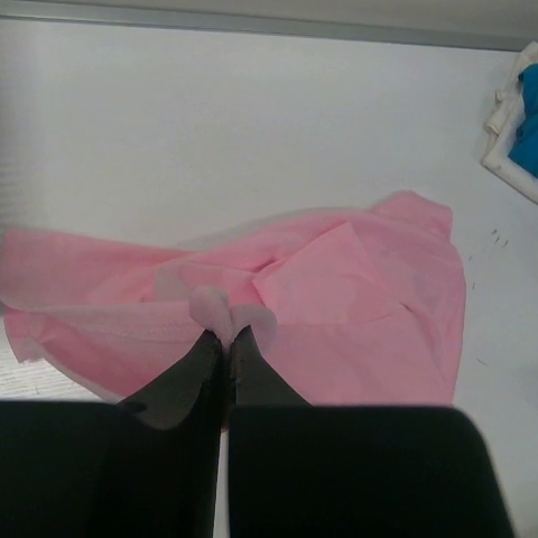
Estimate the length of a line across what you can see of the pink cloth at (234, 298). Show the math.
Physical span ≈ 52.5 cm
Edge pixels: (1, 298), (464, 298)
Apparent span = 464 − 1 = 463 px
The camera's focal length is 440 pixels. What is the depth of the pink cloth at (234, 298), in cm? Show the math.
Distance = focal length × physical span / apparent span = 440 × 52.5 / 463 = 49.9 cm
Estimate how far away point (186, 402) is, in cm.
7.7
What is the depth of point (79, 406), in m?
0.034
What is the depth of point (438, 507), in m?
0.030
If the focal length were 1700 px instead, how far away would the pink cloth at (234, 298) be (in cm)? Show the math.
Distance = focal length × physical span / apparent span = 1700 × 52.5 / 463 = 192.8 cm
